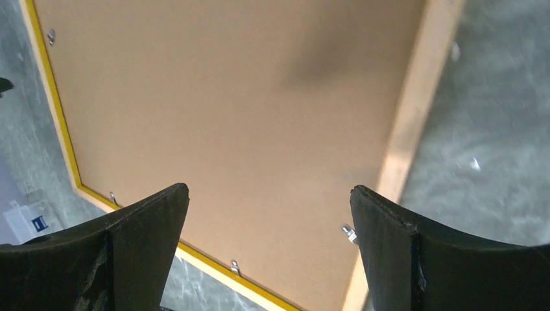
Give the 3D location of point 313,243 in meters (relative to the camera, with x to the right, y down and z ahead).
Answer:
(0.030, 0.080, 0.249)

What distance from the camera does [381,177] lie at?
7.65 inches

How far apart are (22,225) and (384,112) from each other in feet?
2.334

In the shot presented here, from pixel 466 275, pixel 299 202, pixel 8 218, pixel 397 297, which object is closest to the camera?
pixel 466 275

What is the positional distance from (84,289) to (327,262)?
0.686ft

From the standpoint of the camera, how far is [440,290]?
6.7cm

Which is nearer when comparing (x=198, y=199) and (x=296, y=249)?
(x=296, y=249)

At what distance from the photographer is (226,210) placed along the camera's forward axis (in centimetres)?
29.2

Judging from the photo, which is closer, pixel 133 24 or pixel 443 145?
pixel 443 145

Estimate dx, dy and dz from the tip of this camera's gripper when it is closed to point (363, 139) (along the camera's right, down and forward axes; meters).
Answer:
(0.063, -0.029, 0.046)

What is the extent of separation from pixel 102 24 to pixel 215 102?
158 millimetres

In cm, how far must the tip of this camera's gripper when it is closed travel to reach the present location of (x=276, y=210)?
11.4

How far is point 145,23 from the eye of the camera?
25.8 centimetres

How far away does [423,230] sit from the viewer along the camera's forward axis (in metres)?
0.082

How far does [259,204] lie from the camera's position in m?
0.266

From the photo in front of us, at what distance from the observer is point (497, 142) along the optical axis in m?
0.157

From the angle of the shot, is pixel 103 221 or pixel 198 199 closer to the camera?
pixel 103 221

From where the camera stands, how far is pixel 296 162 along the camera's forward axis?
229 millimetres

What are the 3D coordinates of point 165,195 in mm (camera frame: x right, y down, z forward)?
(-50, 18, 122)

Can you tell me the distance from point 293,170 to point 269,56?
0.300 ft

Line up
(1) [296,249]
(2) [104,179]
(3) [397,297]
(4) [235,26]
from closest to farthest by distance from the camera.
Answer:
(3) [397,297] → (4) [235,26] → (1) [296,249] → (2) [104,179]

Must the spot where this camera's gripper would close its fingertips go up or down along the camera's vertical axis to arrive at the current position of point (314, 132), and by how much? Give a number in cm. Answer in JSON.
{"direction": "up", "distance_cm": 3.5}

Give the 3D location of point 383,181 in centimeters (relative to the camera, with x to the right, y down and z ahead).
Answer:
(7.1, 1.9, 19.3)

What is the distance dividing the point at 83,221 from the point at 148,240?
0.509 metres

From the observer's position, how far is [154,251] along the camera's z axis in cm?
10.9

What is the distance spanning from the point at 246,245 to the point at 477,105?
236mm

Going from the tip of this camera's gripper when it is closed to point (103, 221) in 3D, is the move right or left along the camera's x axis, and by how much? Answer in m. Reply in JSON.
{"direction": "left", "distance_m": 0.052}
